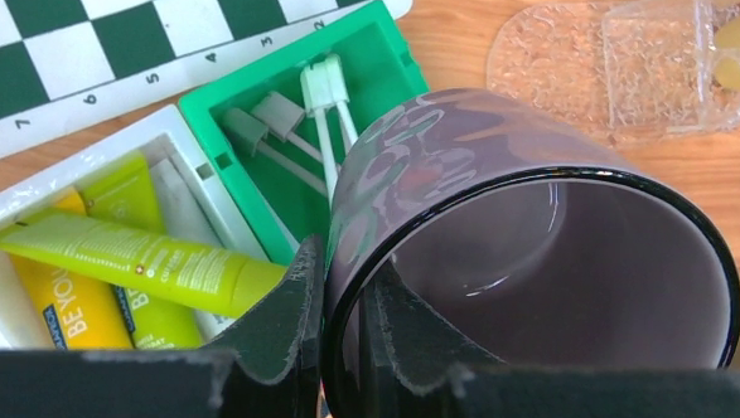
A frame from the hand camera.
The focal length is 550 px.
### What is the depth value of the point at column 42, row 204?
25.2 cm.

### What is the depth value of the point at column 327, row 309?
9.6 cm.

### What is the depth value of the point at column 584, row 360?
15.8 cm.

### What is the depth value of the point at column 385, row 243?
10.4 cm.

### What is the depth value of the point at column 532, row 246?
18.2 cm.

